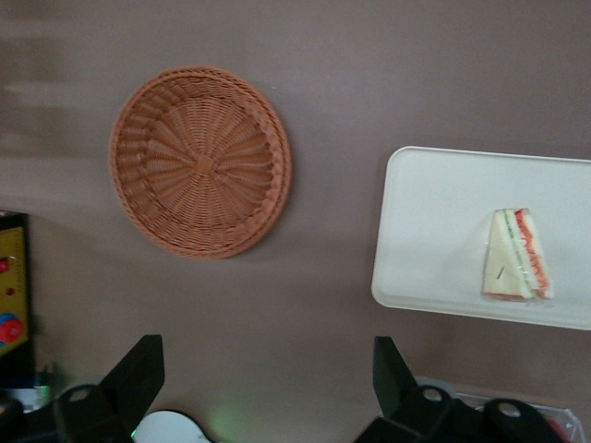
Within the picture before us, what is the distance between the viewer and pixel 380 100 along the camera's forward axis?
0.55 m

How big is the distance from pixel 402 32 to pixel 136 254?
22.62 inches

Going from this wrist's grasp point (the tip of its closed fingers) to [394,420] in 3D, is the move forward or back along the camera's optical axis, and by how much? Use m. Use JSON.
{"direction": "back", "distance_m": 0.074}

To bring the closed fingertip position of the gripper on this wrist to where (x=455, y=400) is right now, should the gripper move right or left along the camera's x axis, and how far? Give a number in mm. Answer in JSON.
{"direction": "right", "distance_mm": 59}

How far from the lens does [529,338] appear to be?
59.1 centimetres

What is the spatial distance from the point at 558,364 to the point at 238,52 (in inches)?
28.71

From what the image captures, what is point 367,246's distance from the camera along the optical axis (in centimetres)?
59.5

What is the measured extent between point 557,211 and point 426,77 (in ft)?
0.94

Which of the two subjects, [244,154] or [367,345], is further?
[367,345]

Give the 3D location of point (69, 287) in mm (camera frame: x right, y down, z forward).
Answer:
(-437, 117, 681)

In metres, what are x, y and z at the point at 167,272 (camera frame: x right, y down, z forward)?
(-0.237, 0.084, 0.649)

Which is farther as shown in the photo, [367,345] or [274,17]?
[367,345]

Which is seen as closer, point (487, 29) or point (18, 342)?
point (487, 29)

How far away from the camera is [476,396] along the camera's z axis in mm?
623

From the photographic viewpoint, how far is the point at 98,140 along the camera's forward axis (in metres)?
0.62

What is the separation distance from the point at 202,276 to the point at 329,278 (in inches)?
8.90

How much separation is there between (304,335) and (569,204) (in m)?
0.47

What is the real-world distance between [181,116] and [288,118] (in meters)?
0.17

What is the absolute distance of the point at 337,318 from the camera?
626 millimetres

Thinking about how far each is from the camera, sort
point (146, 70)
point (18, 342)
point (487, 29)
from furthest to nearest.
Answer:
point (18, 342) → point (146, 70) → point (487, 29)

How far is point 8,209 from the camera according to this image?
0.66 metres

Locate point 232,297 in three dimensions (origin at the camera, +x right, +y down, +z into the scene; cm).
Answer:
(-11.8, 12.8, 64.3)

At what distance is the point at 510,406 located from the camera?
0.10 m

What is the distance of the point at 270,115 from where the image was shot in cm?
51.6

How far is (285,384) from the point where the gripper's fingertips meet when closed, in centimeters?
55.6

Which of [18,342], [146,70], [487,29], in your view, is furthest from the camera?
[18,342]

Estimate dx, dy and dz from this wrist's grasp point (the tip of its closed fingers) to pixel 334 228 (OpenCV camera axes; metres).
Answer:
(0.073, -0.049, 0.431)
